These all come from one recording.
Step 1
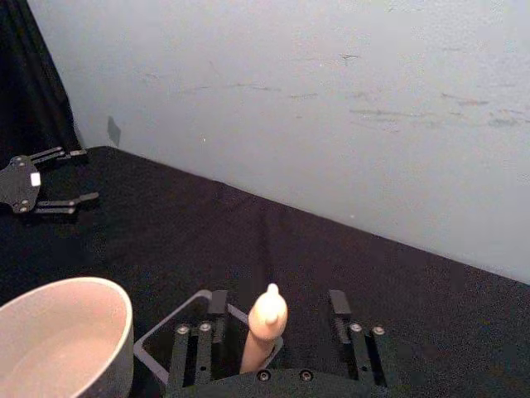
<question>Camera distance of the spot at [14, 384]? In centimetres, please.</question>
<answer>Somewhere near 27 cm.</answer>
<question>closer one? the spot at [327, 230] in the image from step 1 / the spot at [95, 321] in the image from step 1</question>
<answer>It's the spot at [95, 321] in the image from step 1.</answer>
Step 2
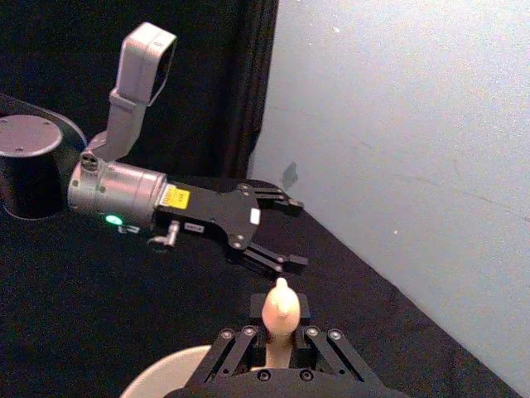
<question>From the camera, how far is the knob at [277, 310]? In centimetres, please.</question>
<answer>Estimated at 14 cm.</answer>
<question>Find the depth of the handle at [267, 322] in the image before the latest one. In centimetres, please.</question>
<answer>That's 14 cm.</answer>
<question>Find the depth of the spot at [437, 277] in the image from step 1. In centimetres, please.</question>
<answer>It's about 36 cm away.</answer>
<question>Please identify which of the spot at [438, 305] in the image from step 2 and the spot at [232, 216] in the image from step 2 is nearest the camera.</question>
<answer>The spot at [232, 216] in the image from step 2 is the nearer one.</answer>
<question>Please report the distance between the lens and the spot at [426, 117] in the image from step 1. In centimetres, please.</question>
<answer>Around 34 cm.</answer>
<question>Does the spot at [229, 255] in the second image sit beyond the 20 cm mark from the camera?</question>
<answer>yes</answer>
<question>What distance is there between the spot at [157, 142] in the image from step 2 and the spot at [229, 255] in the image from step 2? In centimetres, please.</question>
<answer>That's roughly 68 cm.</answer>
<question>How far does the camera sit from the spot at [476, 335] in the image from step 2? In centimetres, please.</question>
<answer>It's roughly 40 cm from the lens.</answer>
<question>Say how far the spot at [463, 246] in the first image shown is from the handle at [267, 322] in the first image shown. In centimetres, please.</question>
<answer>roughly 33 cm</answer>
